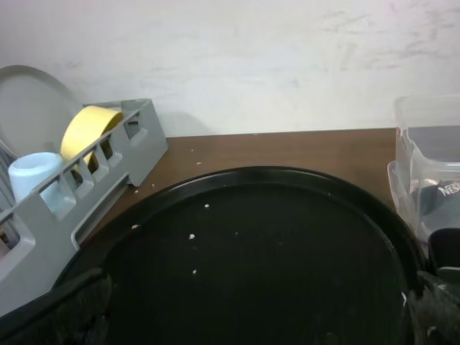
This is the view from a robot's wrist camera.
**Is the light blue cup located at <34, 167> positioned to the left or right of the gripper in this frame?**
Left.

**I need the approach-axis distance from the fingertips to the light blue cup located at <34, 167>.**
269 millimeters.

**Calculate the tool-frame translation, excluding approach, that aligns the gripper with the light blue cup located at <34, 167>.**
Left: 274 millimeters, then down: 80 millimeters.

